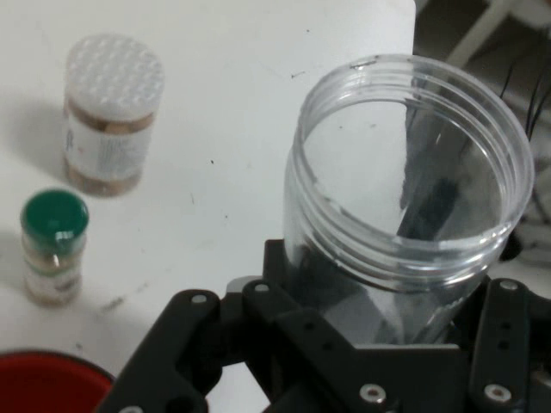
In terms of actual size, which is smaller: the jar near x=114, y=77 or the green cap near x=54, y=215?
Answer:
The green cap.
which way does the green cap near x=54, y=215 move in the image to get to the jar, up or down?
Answer:
Up.
The green cap near x=54, y=215 remains still. In the picture, must the red bowl near x=40, y=382 travel down or up to get to it?
Answer:
Up.
